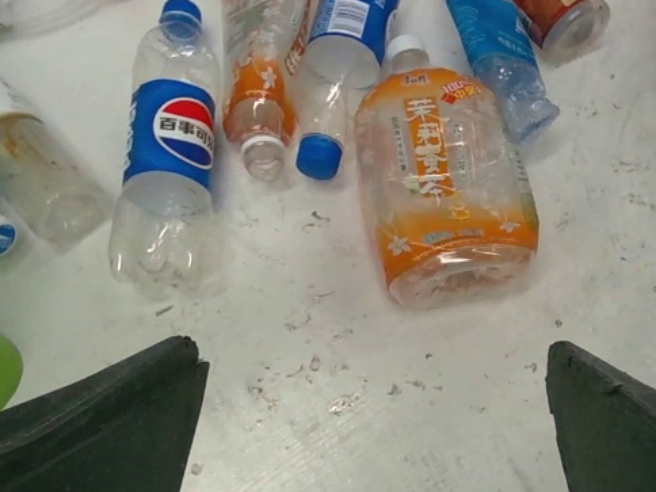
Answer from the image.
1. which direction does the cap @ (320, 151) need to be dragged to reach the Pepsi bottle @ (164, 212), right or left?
left
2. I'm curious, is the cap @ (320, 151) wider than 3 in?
No.
